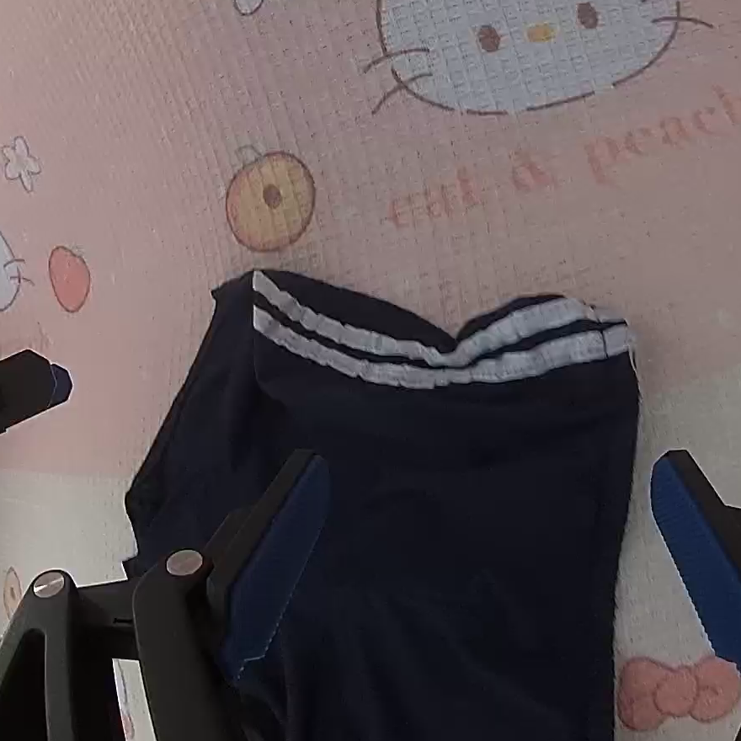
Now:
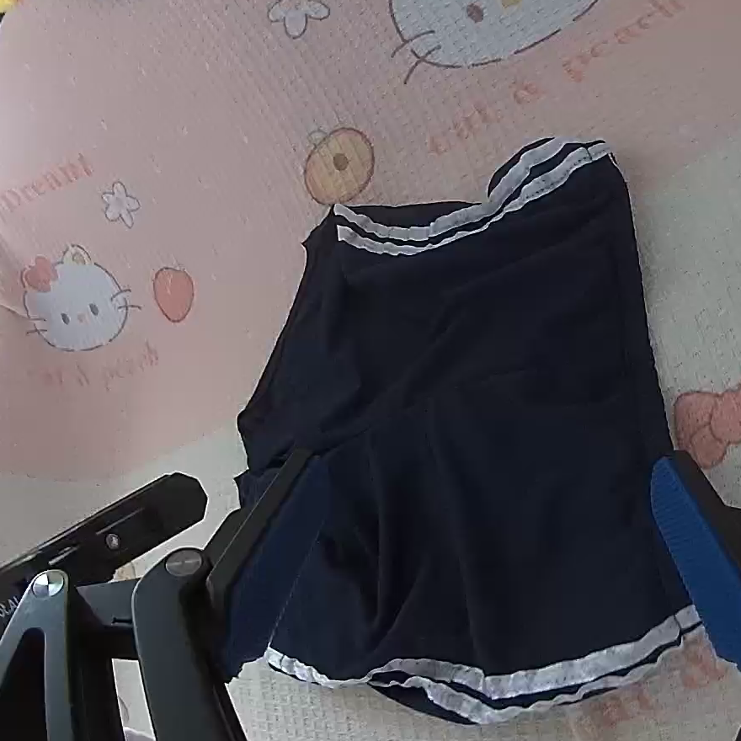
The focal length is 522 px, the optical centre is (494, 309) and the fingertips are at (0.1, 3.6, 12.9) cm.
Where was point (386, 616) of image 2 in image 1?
out of view
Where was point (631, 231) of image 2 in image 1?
[631, 449]
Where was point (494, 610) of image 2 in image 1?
out of view
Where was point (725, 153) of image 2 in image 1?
out of view
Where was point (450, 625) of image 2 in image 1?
out of view
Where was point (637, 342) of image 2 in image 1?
[601, 604]
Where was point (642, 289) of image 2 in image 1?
[623, 530]
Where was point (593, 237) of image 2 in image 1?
[581, 468]
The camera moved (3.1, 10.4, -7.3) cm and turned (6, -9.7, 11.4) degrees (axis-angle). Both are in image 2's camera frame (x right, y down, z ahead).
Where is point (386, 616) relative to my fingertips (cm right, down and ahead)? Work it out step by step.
Same point in image 1: out of view, so can't triangulate
Depth by eye ≈ 20.5 cm
Right of the camera ≈ -4.9 cm
Down from the camera ≈ 14.0 cm
Offset = (right, down, depth) − fingertips = (-4.9, 14.0, 20.5) − (0.1, 3.6, 12.9) = (-5.0, 10.4, 7.6) cm
If I closed now, would that point be between the fingertips? no
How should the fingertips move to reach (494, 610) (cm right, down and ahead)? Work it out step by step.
Same point in image 1: out of view, so can't triangulate
Depth by eye ≈ 18.8 cm
Right of the camera ≈ 0.0 cm
Down from the camera ≈ 12.3 cm
Offset = (right, down, depth) − fingertips = (0.0, 12.3, 18.8) − (0.1, 3.6, 12.9) = (-0.1, 8.7, 5.9) cm
If I closed now, would that point be between the fingertips? no
